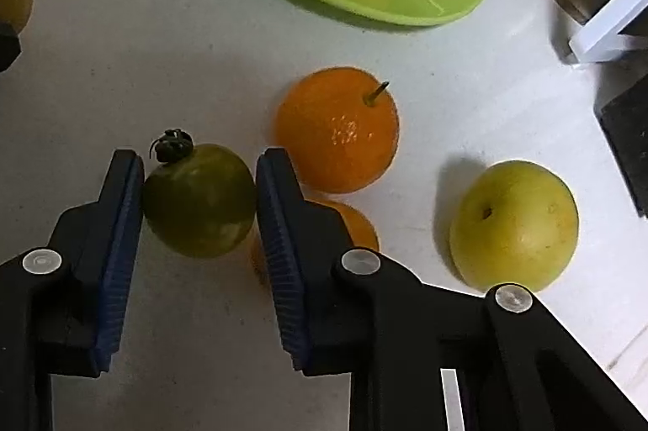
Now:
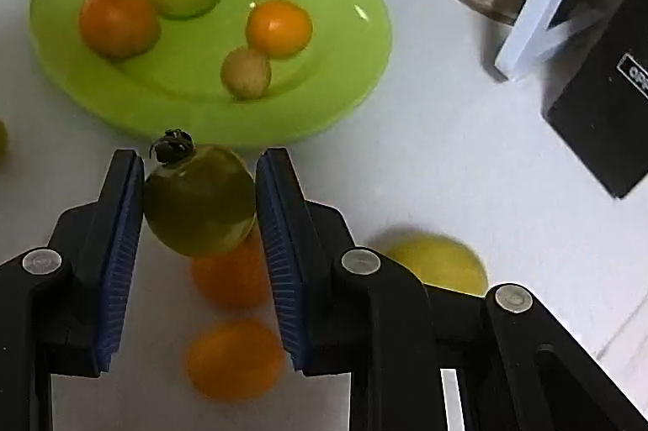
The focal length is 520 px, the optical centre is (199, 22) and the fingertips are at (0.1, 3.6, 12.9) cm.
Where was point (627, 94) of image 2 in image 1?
out of view
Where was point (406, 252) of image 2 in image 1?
[473, 178]
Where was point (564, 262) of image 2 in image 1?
[585, 264]
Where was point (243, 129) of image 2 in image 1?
out of view
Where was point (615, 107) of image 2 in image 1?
out of view
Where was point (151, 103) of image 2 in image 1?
out of view
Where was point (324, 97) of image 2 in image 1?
out of view
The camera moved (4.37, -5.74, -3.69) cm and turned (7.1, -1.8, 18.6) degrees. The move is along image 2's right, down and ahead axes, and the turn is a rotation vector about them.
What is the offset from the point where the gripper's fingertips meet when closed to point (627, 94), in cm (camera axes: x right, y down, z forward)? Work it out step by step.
In image 1: out of view, so can't triangulate
Depth ≈ 21.9 cm
Right of the camera ≈ 24.3 cm
Down from the camera ≈ 4.1 cm
From the fingertips = (right, down, depth) - fingertips = (24.3, 4.1, 21.9) - (0.1, 3.6, 12.9) = (24.2, 0.5, 9.0) cm
If I closed now, would that point be between the fingertips? no
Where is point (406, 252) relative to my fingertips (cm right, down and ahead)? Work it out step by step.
In image 1: (473, 178)
Lens distortion: too large to triangulate
Depth ≈ 17.4 cm
Right of the camera ≈ 7.9 cm
Down from the camera ≈ 8.8 cm
From the fingertips = (right, down, depth) - fingertips = (7.9, 8.8, 17.4) - (0.1, 3.6, 12.9) = (7.8, 5.2, 4.5) cm
If I closed now, would that point be between the fingertips? no
